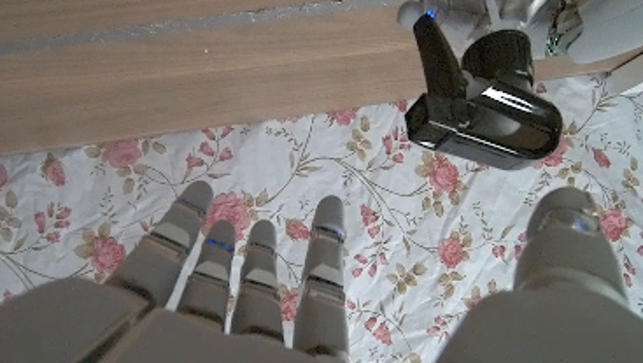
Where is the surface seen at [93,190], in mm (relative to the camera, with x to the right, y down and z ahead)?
(-368, 15, 614)

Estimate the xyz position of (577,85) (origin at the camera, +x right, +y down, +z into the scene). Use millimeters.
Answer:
(465, -155, 773)

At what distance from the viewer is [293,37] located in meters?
0.462

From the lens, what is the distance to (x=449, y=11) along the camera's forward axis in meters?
0.247

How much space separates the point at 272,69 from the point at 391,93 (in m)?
0.233

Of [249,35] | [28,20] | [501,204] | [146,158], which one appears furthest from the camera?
[501,204]

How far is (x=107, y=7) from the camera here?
359 millimetres

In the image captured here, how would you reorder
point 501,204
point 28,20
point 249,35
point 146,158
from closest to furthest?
point 28,20 → point 249,35 → point 146,158 → point 501,204

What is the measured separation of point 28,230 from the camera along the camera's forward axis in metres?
0.587

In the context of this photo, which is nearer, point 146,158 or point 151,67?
point 151,67

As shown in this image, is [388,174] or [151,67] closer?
[151,67]

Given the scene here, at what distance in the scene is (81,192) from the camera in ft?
2.005

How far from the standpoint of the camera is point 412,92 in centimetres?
68.3

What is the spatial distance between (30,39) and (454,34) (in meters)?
0.371

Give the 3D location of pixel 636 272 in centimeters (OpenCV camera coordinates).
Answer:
(56.3, 15.5, 71.3)

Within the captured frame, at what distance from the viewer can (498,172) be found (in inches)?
28.45

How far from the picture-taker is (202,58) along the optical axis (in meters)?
0.461

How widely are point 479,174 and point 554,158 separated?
0.476 ft

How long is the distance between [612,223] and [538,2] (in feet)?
2.167

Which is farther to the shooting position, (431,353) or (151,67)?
(431,353)

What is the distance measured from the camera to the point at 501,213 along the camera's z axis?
2.327ft

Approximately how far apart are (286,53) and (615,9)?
337 millimetres

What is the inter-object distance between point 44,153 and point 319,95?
0.443 metres
